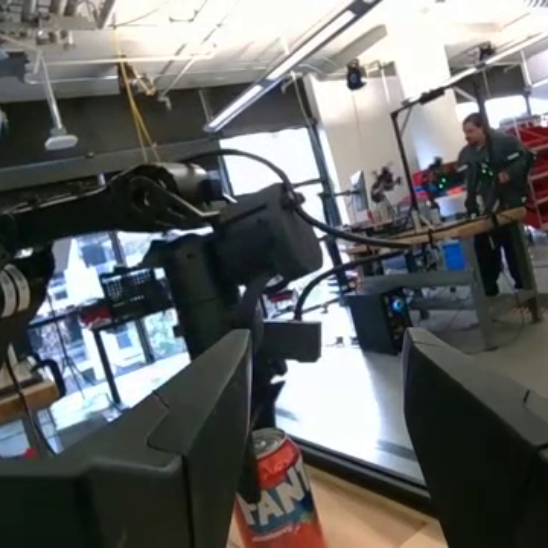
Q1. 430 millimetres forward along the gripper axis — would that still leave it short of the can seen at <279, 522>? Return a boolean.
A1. False

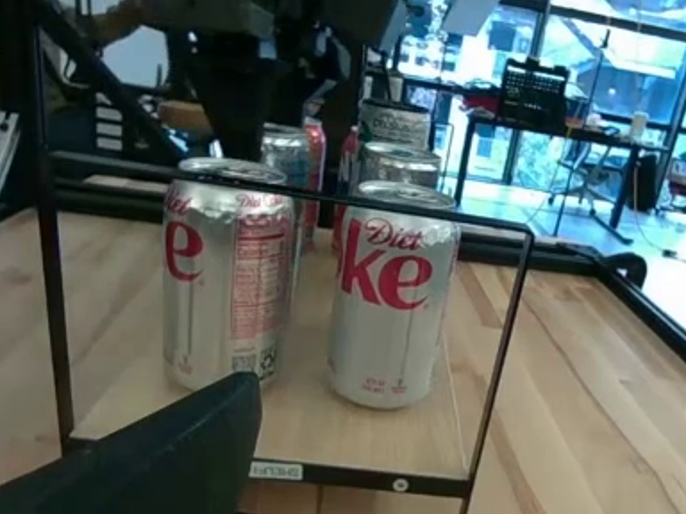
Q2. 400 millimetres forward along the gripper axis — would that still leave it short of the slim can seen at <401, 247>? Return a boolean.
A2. False

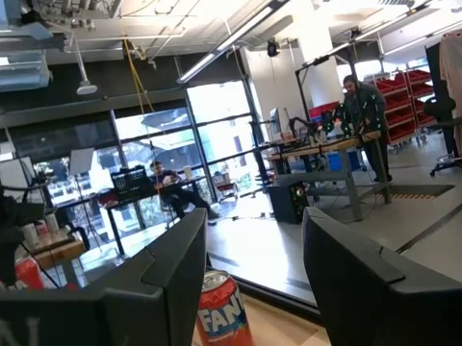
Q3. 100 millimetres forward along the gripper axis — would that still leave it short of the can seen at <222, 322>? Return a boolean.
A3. True

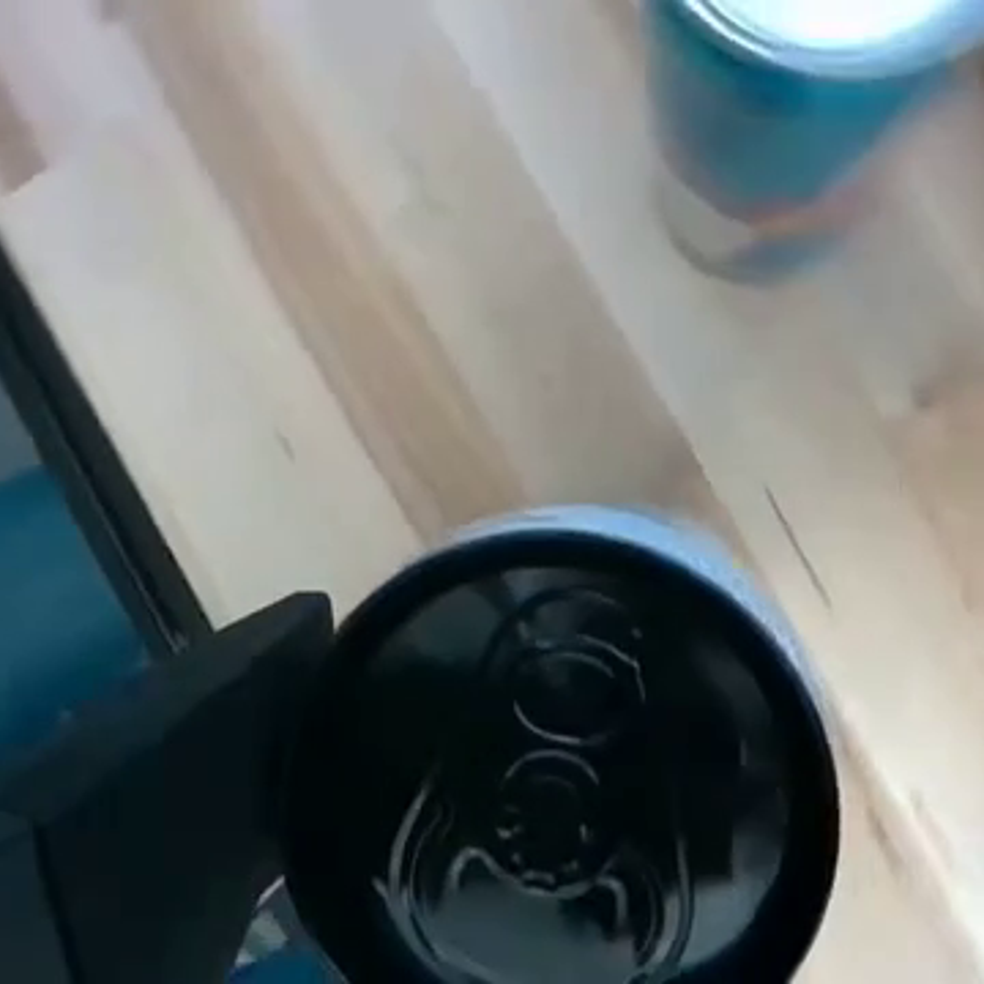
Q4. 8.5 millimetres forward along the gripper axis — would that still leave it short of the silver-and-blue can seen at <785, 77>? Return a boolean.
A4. True

